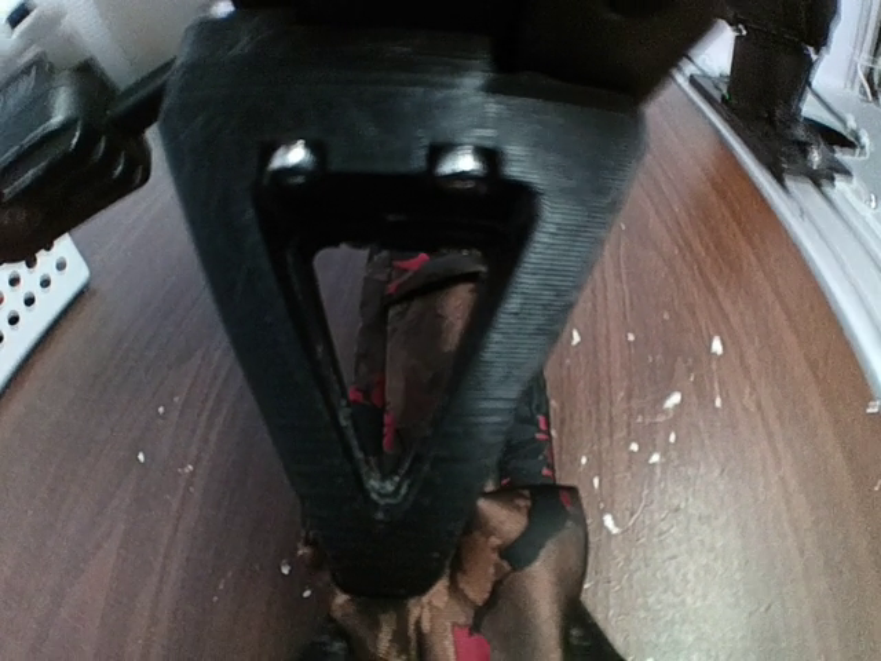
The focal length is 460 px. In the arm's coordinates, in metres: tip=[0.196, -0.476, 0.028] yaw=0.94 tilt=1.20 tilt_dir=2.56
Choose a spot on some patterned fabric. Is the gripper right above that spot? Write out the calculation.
Patterned fabric: at (505, 599)
Where the gripper would land: (457, 584)
Error right in the picture ≈ 0.011 m
Error up in the picture ≈ -0.010 m
Picture right, in the arm's axes = (cos(yaw), sin(yaw)) = (cos(0.94), sin(0.94)) = (0.590, 0.808)
Picture up, in the arm's axes = (-sin(yaw), cos(yaw)) = (-0.808, 0.590)
Move = error right × picture right + error up × picture up = 0.011 × (0.590, 0.808) + (-0.010) × (-0.808, 0.590) = (0.015, 0.003) m
Target = tip + move = (0.196, -0.476) + (0.015, 0.003) = (0.211, -0.473) m
Length of the move = √(0.015² + 0.003²) = 0.015 m
Lined up (within 0.02 m)? 0.015 < 0.02, so yes
